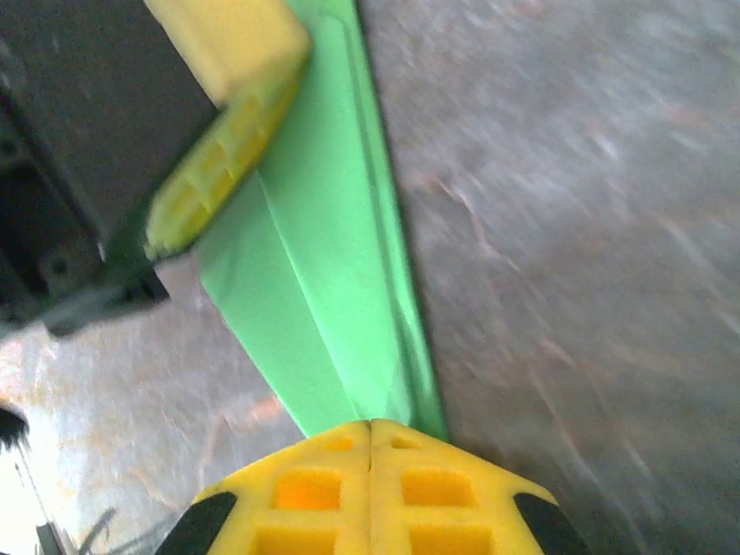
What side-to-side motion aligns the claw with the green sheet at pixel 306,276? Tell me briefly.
Looks like 1.8 cm left.
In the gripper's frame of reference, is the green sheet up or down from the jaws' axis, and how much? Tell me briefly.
That's 2.1 cm up, gripper frame.
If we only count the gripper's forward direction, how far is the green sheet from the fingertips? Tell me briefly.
Close to 3.6 cm.
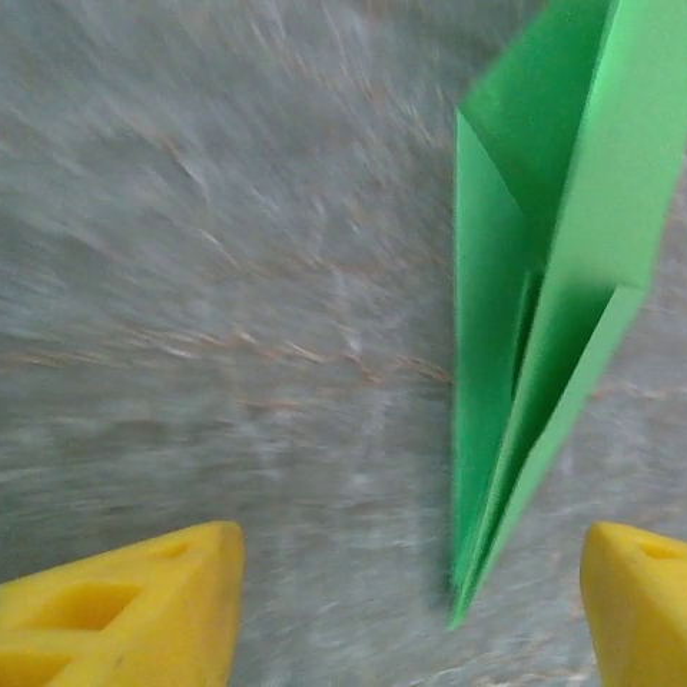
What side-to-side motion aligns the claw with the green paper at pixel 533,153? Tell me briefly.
Looks like 3.1 cm right.
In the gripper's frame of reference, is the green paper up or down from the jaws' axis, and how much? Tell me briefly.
That's 5.2 cm up, gripper frame.
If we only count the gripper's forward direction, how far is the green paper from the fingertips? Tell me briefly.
Close to 8.6 cm.
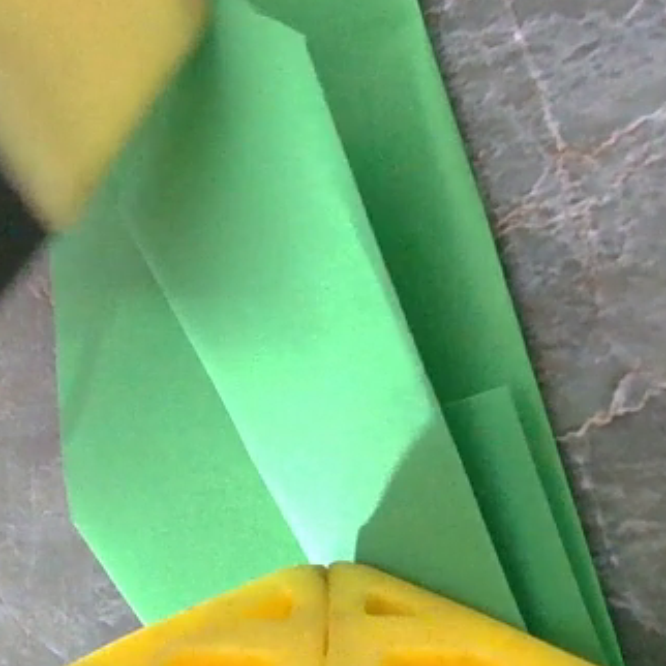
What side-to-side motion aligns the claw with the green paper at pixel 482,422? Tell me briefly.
Looks like 1.5 cm right.
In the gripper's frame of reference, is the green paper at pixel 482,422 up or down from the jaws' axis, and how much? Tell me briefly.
That's 2.4 cm up, gripper frame.
